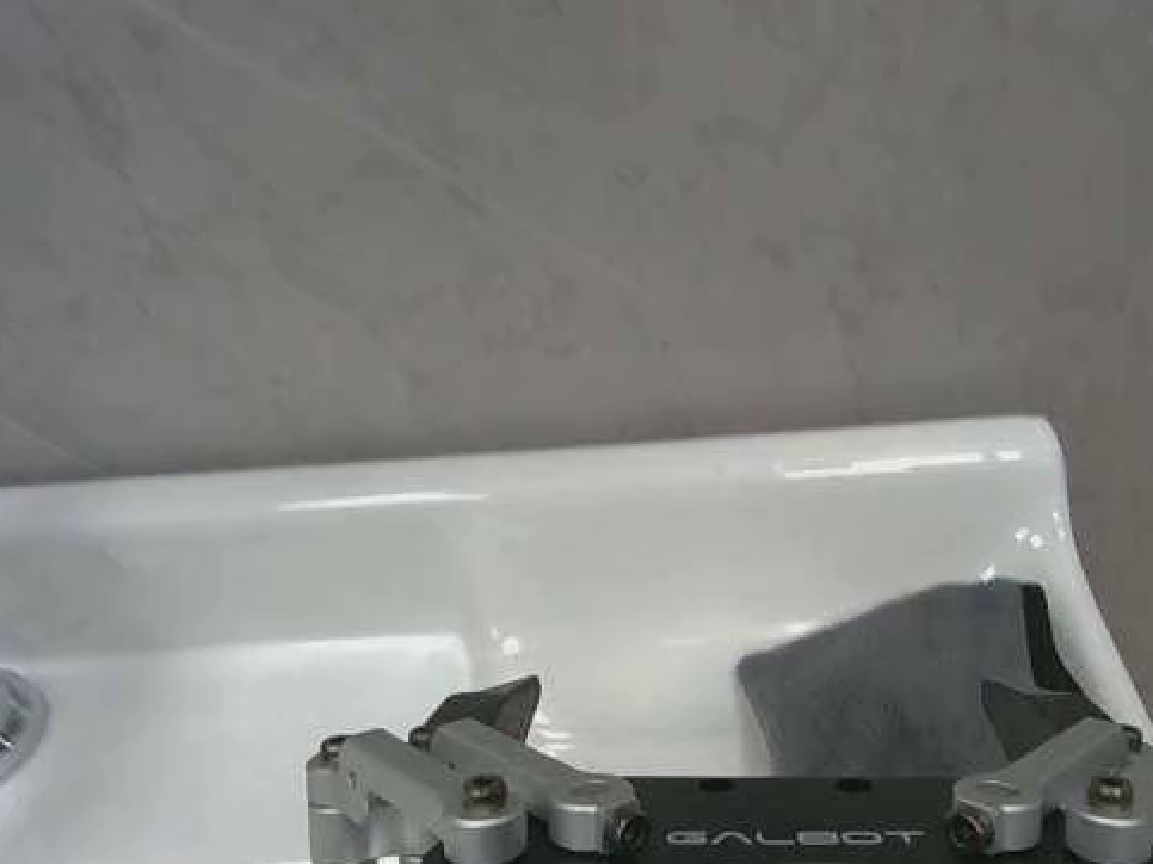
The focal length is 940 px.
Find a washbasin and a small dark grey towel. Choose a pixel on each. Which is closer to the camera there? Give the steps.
Washbasin: pixel (206, 624), depth ≈ 34.5 cm
Small dark grey towel: pixel (936, 683), depth ≈ 28.5 cm
Depths: 28.5 < 34.5
Closer to the camera: small dark grey towel
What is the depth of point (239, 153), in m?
0.262
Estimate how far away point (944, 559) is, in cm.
33.0
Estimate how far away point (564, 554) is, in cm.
33.4
